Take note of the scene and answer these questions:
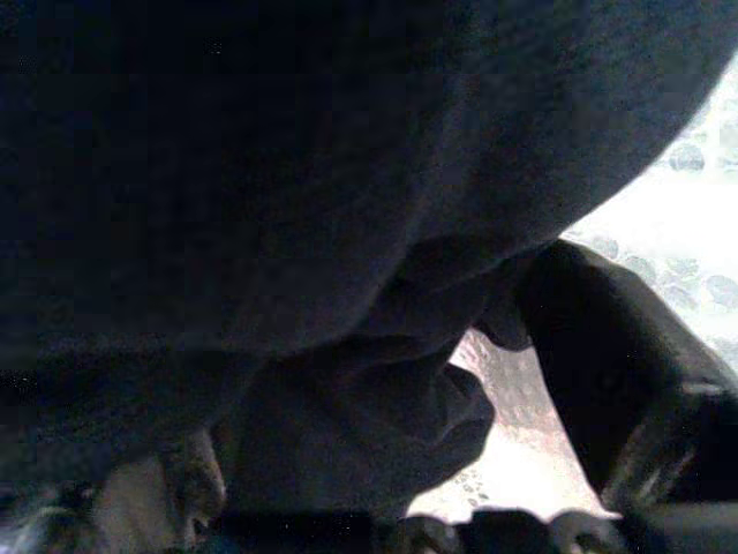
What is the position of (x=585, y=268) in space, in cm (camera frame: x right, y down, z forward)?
(3.5, 0.0, 7.4)

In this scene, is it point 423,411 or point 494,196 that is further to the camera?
point 423,411

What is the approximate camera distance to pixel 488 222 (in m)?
0.063

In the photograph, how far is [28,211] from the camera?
49 mm

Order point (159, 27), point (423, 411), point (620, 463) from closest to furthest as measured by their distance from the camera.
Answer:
point (159, 27), point (620, 463), point (423, 411)

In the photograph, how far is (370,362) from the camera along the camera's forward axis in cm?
9.0

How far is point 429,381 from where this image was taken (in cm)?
10.4

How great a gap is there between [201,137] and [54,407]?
36 mm

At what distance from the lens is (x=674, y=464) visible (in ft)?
0.197

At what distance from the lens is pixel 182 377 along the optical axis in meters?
0.061

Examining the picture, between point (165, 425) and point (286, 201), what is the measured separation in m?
0.034

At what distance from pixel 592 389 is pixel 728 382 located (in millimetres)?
16

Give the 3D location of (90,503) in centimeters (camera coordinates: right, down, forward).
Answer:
(-3.4, 2.9, 5.7)

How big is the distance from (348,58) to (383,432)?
8.4 cm

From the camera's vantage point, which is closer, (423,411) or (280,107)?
(280,107)

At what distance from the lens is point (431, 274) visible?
7.2 cm

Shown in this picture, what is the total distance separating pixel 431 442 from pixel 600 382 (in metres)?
0.056

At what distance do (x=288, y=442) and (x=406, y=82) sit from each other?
82 millimetres

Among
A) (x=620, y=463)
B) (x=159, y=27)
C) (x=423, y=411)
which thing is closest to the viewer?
(x=159, y=27)

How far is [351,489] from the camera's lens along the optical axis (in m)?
0.115

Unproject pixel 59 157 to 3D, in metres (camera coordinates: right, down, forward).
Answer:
(-0.031, -0.011, 0.046)

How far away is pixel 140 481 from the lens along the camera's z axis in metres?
0.062

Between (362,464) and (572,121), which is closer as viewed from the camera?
(572,121)
